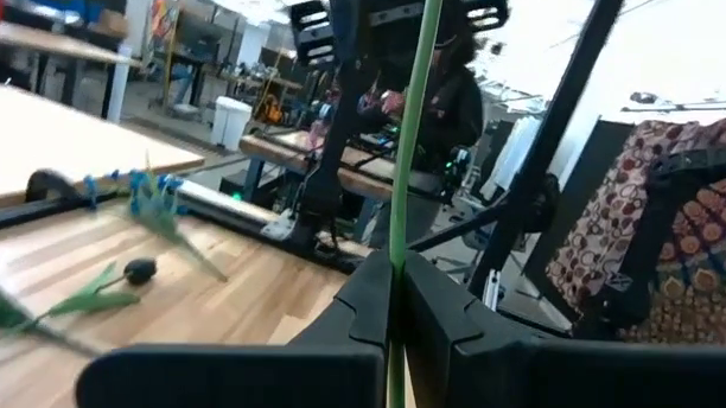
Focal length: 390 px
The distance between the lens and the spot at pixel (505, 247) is 71.3 cm.
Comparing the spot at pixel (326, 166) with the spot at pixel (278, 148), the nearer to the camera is the spot at pixel (326, 166).
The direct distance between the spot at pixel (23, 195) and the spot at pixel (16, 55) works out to 321.6 cm.
